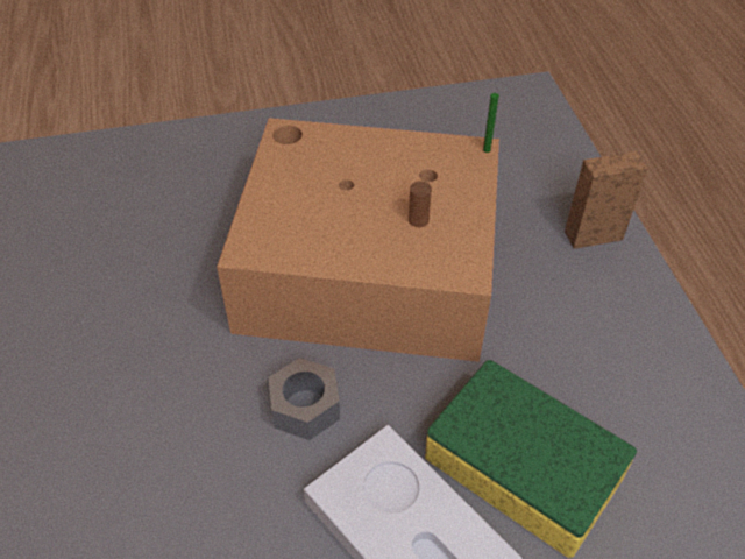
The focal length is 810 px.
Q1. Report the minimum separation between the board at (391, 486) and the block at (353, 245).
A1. About 6 cm.

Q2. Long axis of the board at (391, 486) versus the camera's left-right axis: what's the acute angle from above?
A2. About 49 degrees.

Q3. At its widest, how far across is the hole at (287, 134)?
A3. About 2 cm.

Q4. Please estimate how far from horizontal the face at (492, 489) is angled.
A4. About 89 degrees.

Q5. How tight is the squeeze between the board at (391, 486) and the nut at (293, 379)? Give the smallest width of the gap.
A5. About 3 cm.

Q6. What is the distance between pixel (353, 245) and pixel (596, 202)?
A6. About 17 cm.

